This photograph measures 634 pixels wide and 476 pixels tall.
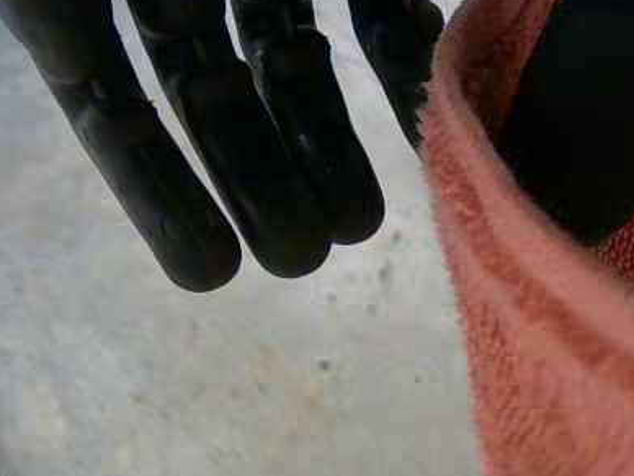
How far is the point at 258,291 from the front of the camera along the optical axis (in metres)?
0.638

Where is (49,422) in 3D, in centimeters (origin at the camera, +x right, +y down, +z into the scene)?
(-26.0, 18.1, 63.2)

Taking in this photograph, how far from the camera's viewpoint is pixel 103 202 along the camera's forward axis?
76.7 cm

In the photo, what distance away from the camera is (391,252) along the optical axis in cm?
61.7

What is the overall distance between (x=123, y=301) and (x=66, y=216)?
0.509ft

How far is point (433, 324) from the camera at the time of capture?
1.848 feet

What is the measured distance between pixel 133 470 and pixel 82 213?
322 mm

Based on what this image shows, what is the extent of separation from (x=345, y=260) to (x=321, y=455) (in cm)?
18.9

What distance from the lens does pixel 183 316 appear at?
2.132 ft

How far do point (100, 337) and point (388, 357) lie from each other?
0.304 metres

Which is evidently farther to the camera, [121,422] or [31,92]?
[31,92]

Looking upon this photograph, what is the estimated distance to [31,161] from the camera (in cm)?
83.9

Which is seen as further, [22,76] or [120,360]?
[22,76]

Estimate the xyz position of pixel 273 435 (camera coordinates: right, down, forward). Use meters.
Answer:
(-0.038, 0.173, 0.553)

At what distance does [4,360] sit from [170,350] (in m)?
0.196

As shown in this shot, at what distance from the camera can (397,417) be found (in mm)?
527

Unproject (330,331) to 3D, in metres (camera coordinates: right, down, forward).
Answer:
(0.013, 0.087, 0.591)

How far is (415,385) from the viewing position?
53.8cm

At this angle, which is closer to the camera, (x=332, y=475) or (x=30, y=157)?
(x=332, y=475)

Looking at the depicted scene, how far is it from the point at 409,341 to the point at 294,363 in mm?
107

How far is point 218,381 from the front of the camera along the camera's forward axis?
23.57 inches
